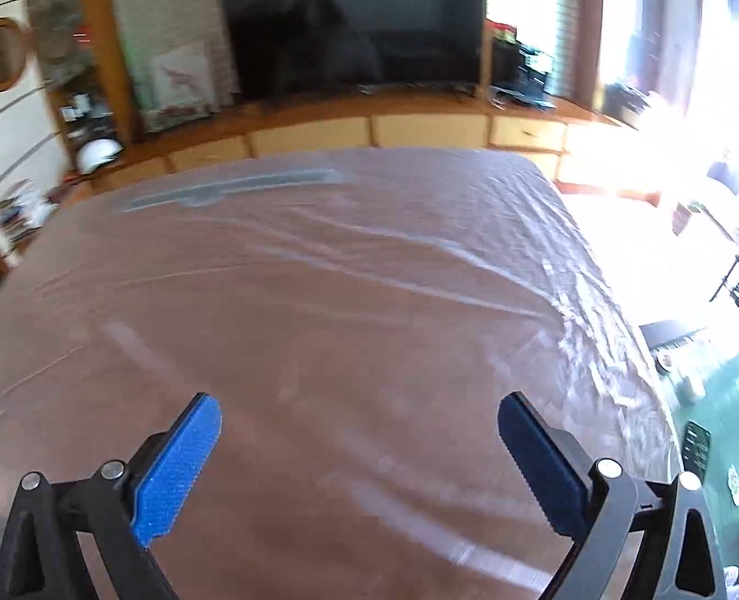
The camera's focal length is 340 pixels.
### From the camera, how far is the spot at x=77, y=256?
28.0cm.

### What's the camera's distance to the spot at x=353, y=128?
Estimated at 140.2cm.

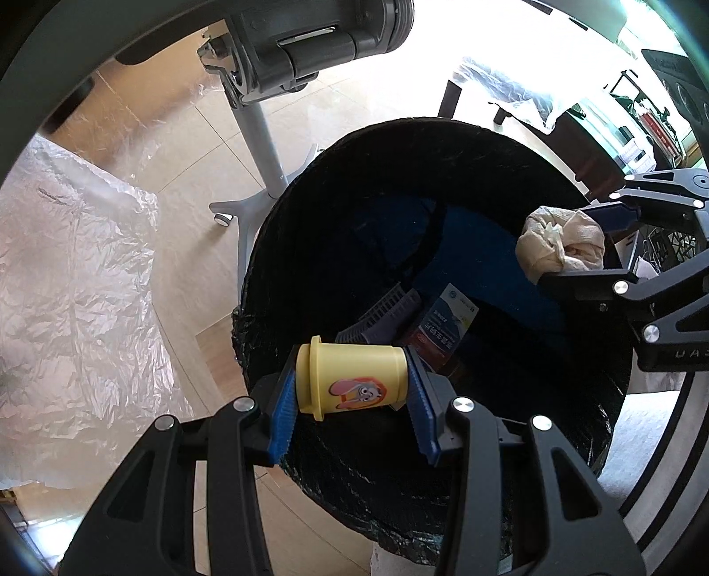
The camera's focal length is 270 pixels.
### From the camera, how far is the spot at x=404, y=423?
22.8cm.

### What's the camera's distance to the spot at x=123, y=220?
Estimated at 30.6cm.

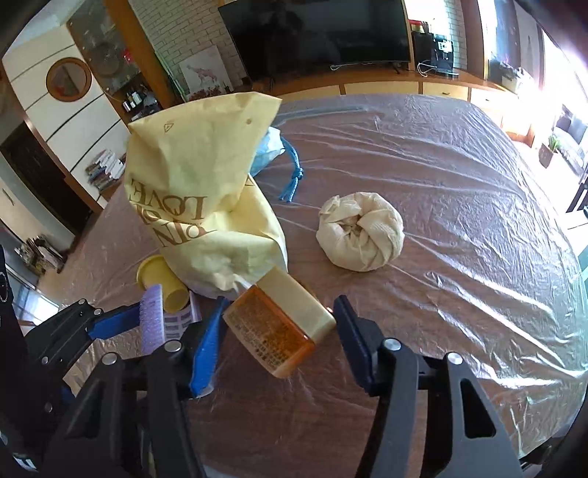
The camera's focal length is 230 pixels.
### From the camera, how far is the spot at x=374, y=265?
13.0cm.

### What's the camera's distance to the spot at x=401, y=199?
Estimated at 16.2cm.

